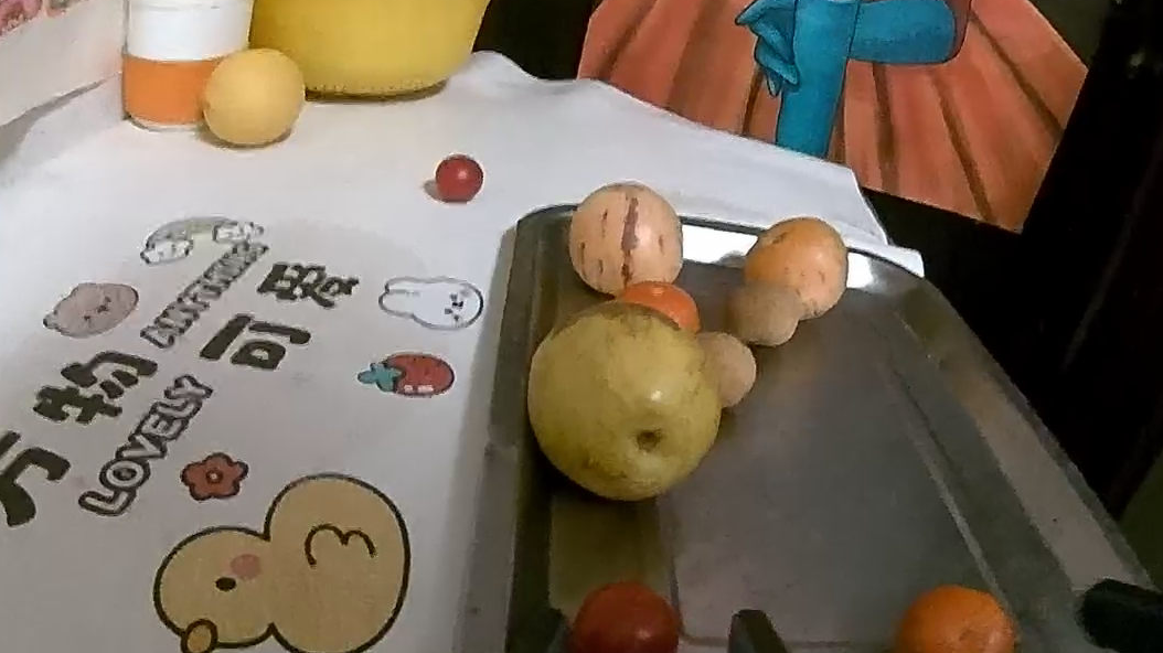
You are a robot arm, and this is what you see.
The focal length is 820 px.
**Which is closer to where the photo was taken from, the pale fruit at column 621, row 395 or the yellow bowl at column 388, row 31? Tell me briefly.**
The pale fruit is in front.

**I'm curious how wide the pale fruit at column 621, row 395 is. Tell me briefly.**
Just about 4.9 centimeters.

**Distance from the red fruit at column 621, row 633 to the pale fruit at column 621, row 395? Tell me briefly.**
I get 6.3 centimeters.

